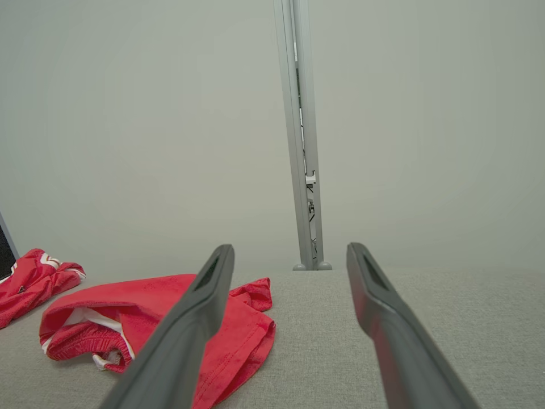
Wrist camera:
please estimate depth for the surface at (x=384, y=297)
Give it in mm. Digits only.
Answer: 78
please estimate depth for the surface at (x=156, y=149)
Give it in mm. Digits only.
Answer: 737
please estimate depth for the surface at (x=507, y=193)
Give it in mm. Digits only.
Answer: 608
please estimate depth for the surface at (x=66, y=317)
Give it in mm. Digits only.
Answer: 321
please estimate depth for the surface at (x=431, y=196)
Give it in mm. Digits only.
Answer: 651
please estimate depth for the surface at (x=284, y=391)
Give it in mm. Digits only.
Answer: 254
